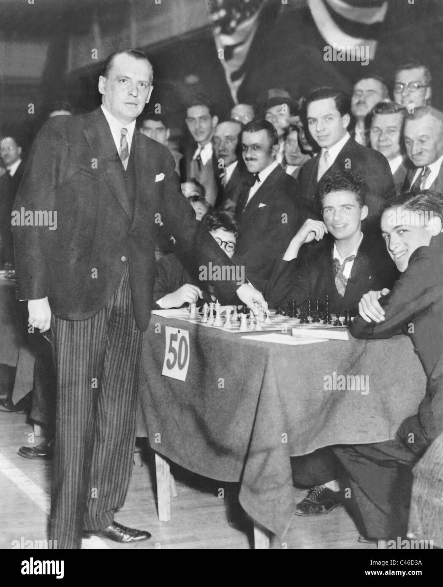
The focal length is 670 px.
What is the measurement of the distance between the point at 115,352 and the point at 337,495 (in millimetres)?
1285

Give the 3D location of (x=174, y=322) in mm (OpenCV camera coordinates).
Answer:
(-207, 126, 2924)

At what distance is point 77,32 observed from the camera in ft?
10.2

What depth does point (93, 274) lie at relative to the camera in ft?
9.02

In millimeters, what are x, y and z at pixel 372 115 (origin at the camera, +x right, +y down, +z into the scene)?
(742, -876, 3289)

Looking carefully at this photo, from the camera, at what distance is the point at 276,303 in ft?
10.6

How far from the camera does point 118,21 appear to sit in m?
3.06

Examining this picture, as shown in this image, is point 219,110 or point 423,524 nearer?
point 423,524

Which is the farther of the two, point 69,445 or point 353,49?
point 353,49

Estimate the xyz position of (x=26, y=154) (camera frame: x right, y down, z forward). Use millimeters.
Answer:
(-910, -649, 3117)

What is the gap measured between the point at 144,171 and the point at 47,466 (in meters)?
1.73

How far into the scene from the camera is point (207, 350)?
2.68 metres

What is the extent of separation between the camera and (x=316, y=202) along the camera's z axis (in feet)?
10.8

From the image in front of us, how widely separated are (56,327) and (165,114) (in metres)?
1.22

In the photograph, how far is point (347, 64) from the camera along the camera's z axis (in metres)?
3.20

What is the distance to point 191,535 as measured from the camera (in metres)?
2.91

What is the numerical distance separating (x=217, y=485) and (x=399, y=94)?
83.6 inches

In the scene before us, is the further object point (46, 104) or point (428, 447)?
point (46, 104)

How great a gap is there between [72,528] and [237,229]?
1.65m

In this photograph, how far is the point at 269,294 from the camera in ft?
10.7
